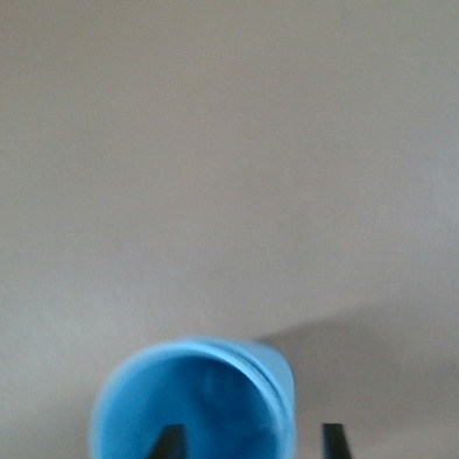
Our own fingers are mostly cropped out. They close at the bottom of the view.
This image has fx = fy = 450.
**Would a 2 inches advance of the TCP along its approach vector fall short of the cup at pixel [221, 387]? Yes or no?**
yes

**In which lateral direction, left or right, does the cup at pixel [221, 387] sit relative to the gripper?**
Left!

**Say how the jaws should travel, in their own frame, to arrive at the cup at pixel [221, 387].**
Left by 1.0 inches, down by 0.8 inches and forward by 4.6 inches

